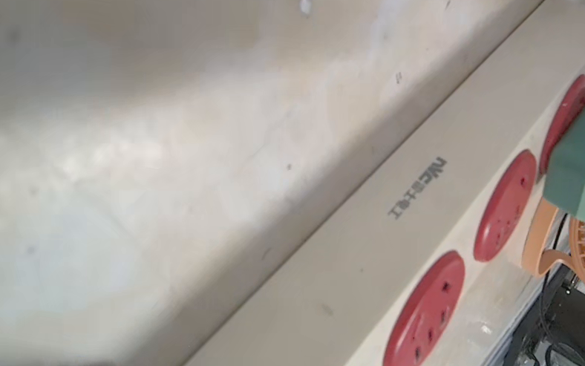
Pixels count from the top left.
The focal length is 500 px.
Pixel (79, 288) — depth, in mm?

83

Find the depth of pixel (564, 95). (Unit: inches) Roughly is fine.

6

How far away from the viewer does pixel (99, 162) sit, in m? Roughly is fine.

0.07

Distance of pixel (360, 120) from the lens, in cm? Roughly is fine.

12

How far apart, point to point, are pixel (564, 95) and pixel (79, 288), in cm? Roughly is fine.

15

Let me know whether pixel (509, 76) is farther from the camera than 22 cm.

No

